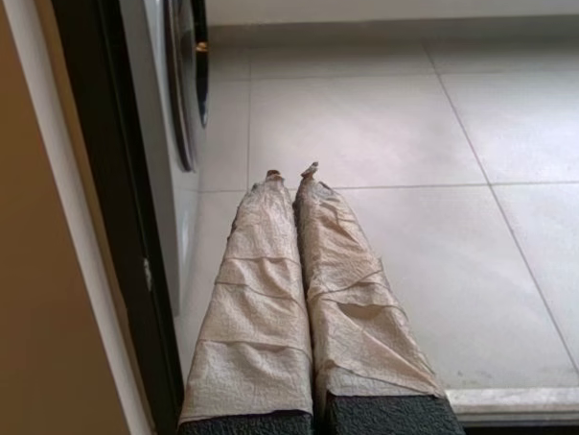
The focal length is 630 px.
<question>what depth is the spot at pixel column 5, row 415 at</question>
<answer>It's 70.9 centimeters away.</answer>
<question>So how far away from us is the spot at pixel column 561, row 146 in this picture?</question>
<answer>Somewhere near 173.1 centimeters.</answer>
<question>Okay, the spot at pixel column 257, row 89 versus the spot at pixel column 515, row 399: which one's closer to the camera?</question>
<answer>The spot at pixel column 515, row 399, it seems.</answer>
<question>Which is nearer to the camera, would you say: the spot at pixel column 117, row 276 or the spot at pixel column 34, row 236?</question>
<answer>The spot at pixel column 34, row 236 is nearer the lens.</answer>
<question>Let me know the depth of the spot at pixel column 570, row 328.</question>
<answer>The camera is 123.6 centimeters from the spot at pixel column 570, row 328.</answer>
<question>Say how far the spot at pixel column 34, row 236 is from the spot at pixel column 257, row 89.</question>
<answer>Roughly 150.8 centimeters.</answer>
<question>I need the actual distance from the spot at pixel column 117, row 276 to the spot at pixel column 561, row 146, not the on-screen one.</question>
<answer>Roughly 140.1 centimeters.</answer>
